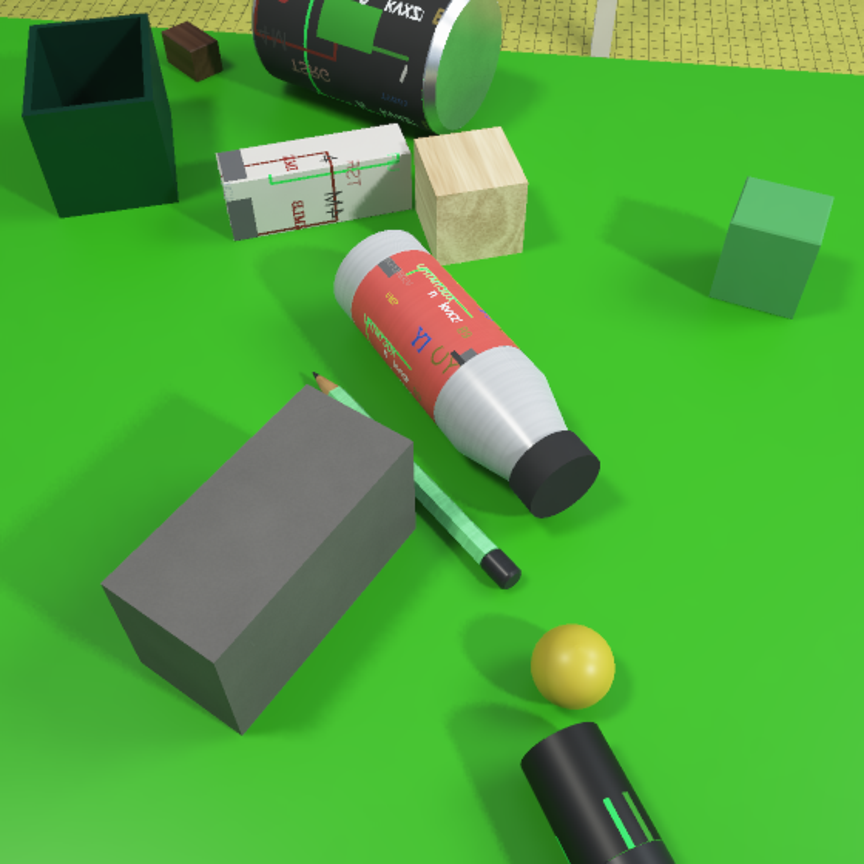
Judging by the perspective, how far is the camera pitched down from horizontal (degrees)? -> 51
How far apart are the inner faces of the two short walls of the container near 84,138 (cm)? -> 7.2
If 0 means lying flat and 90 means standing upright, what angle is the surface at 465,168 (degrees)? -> 0
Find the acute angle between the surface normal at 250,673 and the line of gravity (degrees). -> 90
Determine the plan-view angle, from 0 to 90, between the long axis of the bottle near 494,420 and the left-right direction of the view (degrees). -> 58
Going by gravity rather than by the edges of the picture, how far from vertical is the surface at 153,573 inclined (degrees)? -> 90
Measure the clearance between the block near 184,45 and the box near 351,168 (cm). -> 11.6
